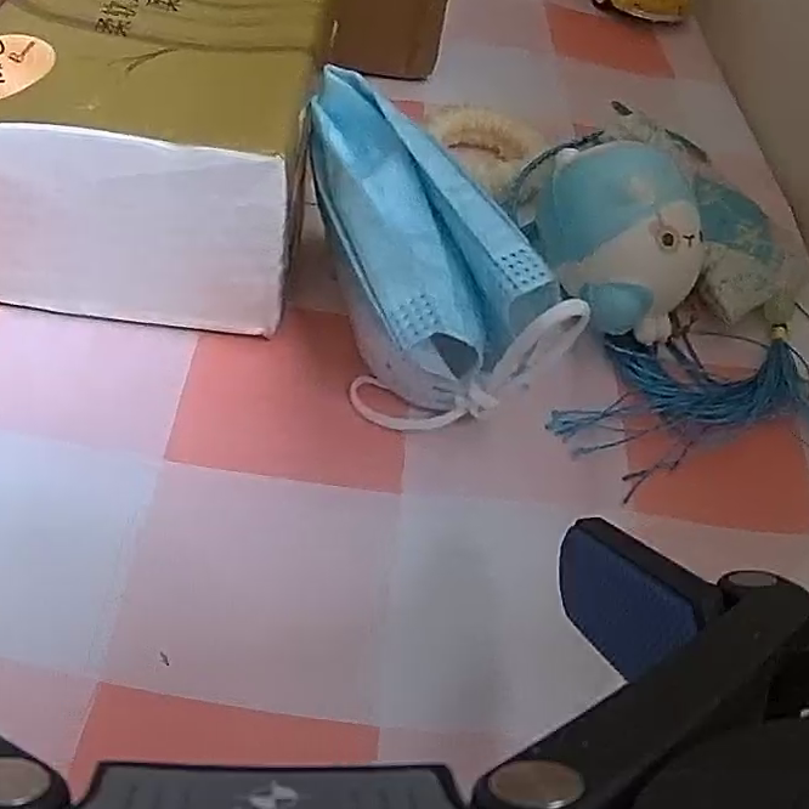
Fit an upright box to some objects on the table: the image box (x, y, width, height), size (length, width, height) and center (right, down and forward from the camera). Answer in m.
1. blue face mask: [311, 68, 277, 362]; [0.090, 0.035, 0.051]; [-0.003, -0.029, 0.216] m

